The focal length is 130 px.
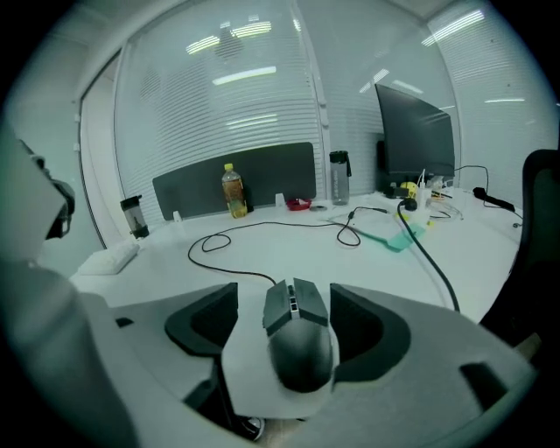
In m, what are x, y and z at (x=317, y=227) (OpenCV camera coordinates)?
(0.096, 0.021, 0.341)

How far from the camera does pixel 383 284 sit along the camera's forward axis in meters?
0.146

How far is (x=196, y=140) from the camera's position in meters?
0.502

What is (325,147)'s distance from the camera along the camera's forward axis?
51.5 centimetres

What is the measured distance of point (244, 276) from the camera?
21.0 centimetres

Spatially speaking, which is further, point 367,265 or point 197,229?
point 197,229

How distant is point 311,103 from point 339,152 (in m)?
0.279

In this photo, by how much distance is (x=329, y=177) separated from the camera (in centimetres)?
55.8

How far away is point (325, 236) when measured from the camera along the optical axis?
0.294 meters

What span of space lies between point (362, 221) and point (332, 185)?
0.224 m

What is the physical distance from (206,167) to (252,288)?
542 mm

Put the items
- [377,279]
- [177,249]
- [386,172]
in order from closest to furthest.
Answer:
[377,279], [177,249], [386,172]

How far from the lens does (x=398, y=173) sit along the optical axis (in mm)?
403

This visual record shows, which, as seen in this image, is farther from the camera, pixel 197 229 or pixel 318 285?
pixel 197 229

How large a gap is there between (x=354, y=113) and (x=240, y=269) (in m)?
0.748

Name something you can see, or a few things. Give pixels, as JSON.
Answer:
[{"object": "dark computer mouse", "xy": [298, 337]}]

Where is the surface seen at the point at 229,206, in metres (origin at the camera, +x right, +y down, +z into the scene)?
(-0.198, -0.054, 0.490)

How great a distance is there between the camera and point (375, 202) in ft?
1.409
